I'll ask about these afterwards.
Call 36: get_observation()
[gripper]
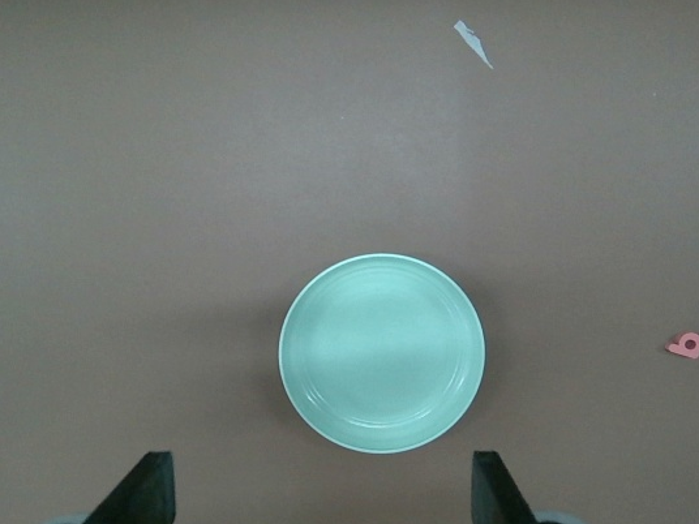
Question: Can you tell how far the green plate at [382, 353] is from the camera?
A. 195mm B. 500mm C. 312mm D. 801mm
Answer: B

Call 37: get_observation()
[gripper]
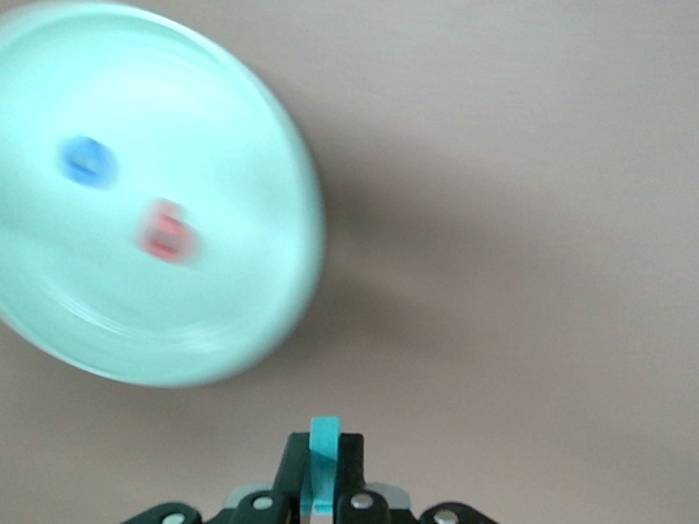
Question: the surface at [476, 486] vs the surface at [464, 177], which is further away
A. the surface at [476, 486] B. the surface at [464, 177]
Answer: A

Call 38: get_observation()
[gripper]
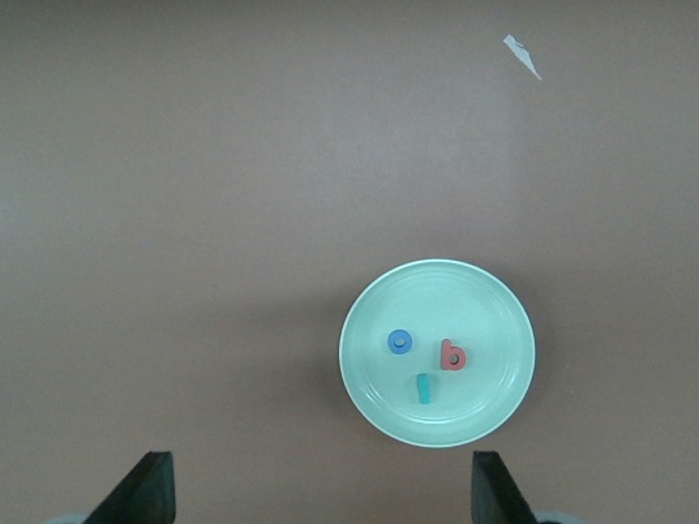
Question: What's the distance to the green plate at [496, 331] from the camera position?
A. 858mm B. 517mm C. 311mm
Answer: B

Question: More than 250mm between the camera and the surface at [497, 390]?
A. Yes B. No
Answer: A

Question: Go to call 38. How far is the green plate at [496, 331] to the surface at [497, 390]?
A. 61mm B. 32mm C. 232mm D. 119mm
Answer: A

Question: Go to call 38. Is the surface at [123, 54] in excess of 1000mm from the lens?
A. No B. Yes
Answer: A

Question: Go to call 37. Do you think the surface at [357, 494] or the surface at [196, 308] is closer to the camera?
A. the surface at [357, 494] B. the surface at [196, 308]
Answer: A

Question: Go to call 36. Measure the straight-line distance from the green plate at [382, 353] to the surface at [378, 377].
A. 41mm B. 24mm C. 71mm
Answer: B

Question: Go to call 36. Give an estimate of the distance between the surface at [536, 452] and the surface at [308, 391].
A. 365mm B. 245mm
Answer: B

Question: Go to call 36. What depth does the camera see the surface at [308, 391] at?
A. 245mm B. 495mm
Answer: B

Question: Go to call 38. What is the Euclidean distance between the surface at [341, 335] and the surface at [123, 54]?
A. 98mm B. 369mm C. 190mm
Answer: B

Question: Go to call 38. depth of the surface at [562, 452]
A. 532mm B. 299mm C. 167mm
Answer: A

